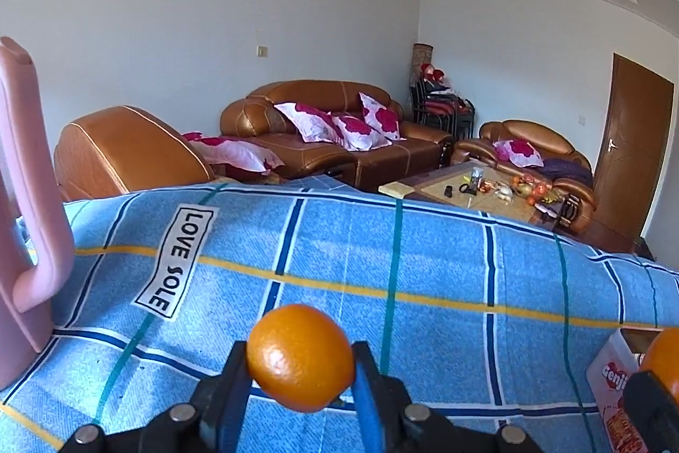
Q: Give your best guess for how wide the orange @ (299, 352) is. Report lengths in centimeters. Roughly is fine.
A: 3cm
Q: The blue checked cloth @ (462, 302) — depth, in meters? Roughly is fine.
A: 0.21m
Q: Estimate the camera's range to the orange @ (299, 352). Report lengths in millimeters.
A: 100mm
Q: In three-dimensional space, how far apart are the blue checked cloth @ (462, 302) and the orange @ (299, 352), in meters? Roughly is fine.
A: 0.16m
